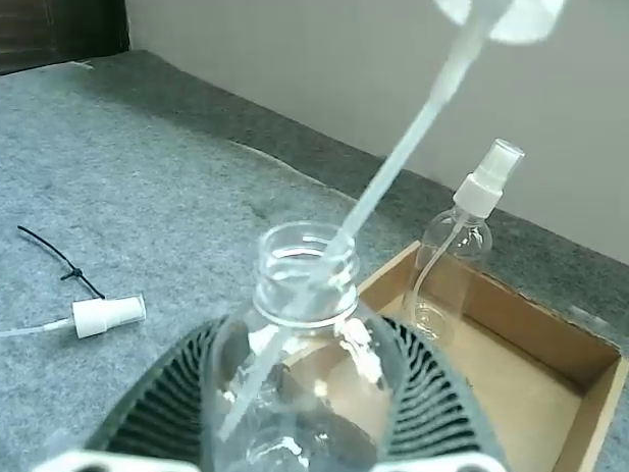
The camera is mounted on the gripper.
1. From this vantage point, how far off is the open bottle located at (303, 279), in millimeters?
95 mm
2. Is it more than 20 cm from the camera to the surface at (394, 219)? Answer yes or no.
yes
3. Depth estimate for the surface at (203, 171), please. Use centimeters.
47.3 cm
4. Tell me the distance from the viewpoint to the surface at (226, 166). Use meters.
0.484 m
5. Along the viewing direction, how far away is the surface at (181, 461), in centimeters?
8.0 cm
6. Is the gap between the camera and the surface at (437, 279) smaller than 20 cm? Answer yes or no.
no
